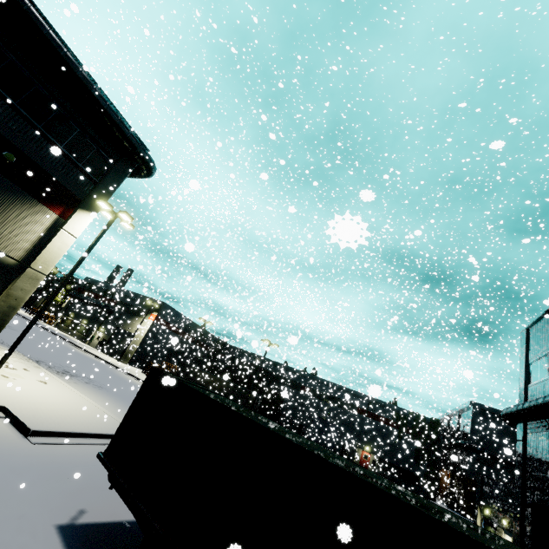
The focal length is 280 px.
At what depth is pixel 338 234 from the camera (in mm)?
913

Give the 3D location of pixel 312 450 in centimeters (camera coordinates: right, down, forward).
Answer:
(61, 283, 445)

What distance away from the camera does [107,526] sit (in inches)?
264

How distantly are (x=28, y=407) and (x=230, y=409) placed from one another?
34.8ft

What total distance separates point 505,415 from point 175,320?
151 feet

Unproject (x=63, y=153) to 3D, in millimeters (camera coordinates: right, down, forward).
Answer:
(-11225, -6428, 14805)

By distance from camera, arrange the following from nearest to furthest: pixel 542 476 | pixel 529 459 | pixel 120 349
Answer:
pixel 542 476
pixel 529 459
pixel 120 349

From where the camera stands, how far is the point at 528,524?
1490cm

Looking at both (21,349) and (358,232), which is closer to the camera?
(358,232)

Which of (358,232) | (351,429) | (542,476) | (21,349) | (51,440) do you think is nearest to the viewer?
(358,232)

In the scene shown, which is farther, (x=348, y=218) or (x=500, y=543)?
(x=500, y=543)

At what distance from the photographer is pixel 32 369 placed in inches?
652

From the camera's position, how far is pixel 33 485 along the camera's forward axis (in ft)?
22.9

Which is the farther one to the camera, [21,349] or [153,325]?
[153,325]

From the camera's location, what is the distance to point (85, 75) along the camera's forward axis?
13908 millimetres

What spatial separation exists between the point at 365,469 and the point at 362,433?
50.2 meters

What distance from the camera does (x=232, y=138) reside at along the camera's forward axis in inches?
438

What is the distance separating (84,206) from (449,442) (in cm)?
6356

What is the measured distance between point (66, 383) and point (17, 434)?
8450 millimetres

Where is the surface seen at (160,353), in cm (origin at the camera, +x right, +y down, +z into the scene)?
(-1987, 1378, 4855)

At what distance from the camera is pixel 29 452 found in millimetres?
8341

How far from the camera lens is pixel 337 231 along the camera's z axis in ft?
3.01

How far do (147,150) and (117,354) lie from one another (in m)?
37.7
